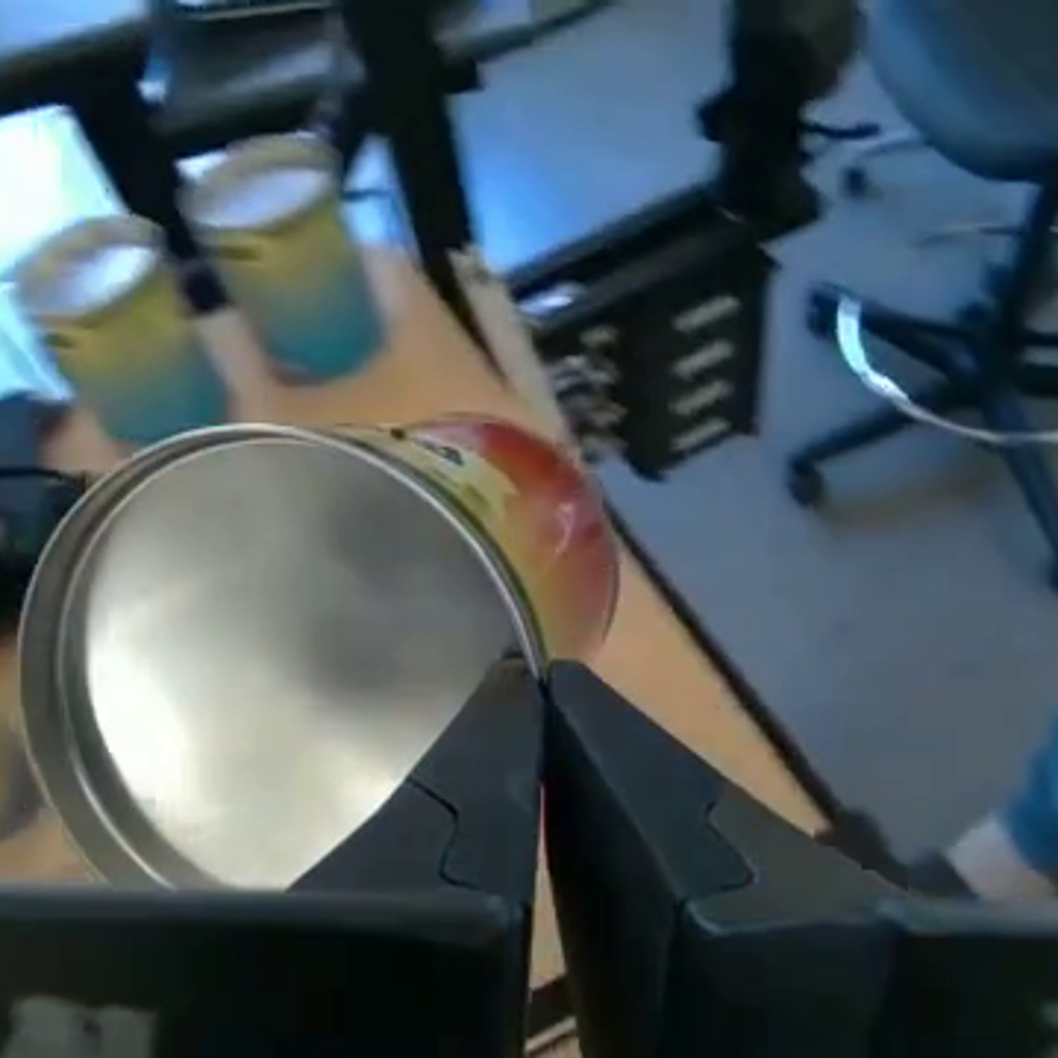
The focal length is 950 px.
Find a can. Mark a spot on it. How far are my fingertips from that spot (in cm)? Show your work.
Where the fingertips would meet: at (534, 706), depth ≈ 11.0 cm
Can: at (265, 201), depth ≈ 41.6 cm
Ahead = object depth - fingertip depth = 41.6 - 11.0 = 30.6 cm
Right of the fingertips ≈ -8.9 cm
Down from the fingertips ≈ -16.7 cm
Straight-line distance = √(ahead² + right² + down²) = √(30.6² + (-8.9)² + (-16.7)²) = 36.0 cm
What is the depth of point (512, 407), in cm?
44.6
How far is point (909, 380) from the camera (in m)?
1.600
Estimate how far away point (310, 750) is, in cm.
13.7
